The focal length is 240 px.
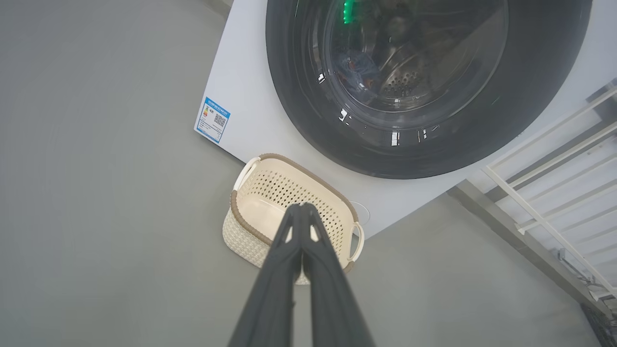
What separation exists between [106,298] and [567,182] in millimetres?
2070

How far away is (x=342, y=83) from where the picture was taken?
1.553ft

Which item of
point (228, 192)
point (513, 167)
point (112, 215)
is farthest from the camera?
point (513, 167)

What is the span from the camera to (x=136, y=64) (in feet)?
2.19

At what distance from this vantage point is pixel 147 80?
0.65 m

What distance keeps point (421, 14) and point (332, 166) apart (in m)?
0.34

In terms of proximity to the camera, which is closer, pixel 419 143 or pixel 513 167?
pixel 419 143

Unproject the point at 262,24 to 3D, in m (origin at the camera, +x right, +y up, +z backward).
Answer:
(-0.080, 0.257, -0.421)

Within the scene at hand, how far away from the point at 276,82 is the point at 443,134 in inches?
12.73

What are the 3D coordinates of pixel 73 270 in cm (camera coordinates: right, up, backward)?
(-34.2, -15.0, -33.6)

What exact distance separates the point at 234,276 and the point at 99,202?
10.89 inches

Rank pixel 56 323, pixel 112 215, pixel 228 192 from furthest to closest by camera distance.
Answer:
1. pixel 228 192
2. pixel 112 215
3. pixel 56 323

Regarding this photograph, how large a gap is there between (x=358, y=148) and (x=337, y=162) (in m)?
0.06

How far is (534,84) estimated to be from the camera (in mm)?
345

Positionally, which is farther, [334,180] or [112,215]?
[334,180]

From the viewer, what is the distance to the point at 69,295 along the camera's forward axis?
1.039 ft

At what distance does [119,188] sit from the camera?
1.458 ft

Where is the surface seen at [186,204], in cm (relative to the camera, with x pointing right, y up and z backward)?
(-25.2, -7.4, -49.6)

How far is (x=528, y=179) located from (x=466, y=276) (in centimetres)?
91.4

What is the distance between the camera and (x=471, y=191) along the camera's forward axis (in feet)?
4.85

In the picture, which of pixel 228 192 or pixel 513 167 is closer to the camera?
pixel 228 192

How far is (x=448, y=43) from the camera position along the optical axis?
385 mm

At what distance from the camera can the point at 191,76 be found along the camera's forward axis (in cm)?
76.3
